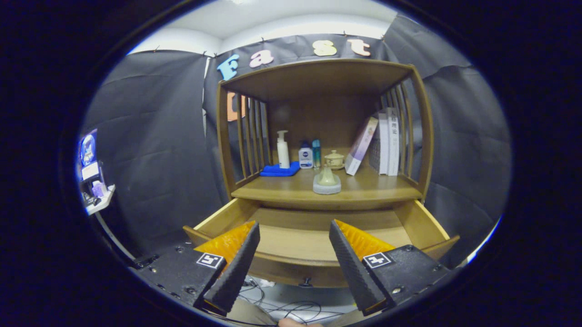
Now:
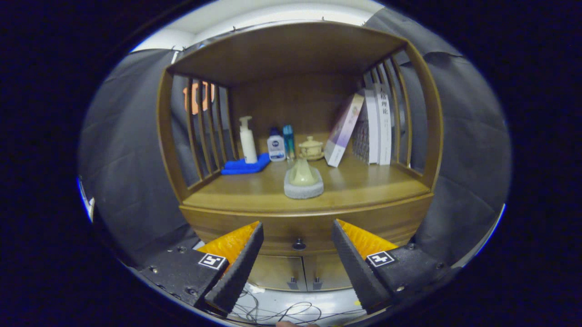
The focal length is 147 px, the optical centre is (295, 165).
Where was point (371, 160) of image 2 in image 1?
[381, 171]
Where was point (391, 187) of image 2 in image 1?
[394, 191]
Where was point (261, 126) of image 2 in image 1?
[294, 139]
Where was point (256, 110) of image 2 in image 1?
[290, 124]
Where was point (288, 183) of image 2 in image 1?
[316, 183]
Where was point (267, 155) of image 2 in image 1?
[298, 163]
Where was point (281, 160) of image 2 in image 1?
[309, 167]
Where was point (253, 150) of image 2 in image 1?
[286, 158]
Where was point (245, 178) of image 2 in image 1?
[280, 180]
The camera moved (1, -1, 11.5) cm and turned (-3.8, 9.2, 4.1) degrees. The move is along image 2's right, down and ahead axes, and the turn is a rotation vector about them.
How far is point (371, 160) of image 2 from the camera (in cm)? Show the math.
Same point in image 1: (381, 171)
Lens distortion: too large to triangulate
Estimated depth ≈ 37.4 cm
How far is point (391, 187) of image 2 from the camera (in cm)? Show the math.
Same point in image 1: (394, 191)
Lens distortion: too large to triangulate
Estimated depth ≈ 23.6 cm
